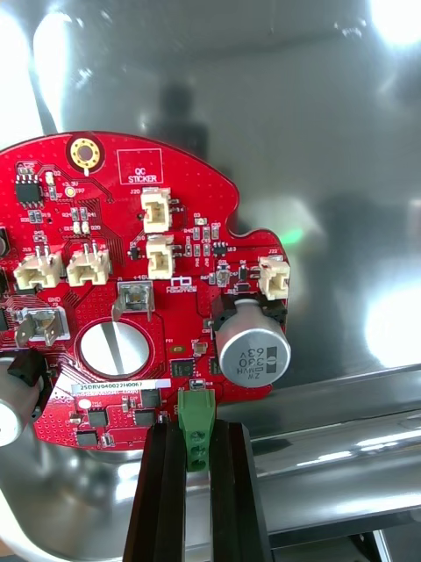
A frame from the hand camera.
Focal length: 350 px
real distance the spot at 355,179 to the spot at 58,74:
10.1 cm
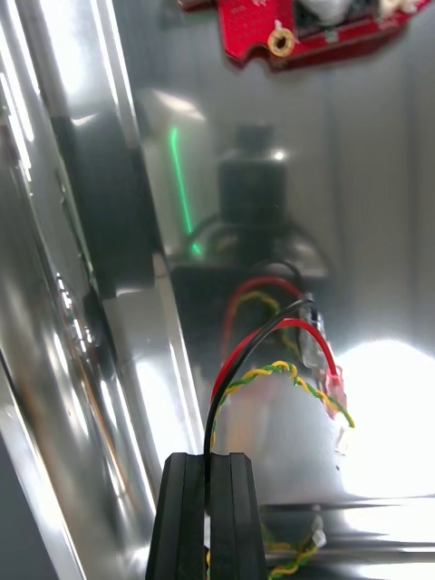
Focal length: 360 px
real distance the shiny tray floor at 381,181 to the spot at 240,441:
10.4 cm
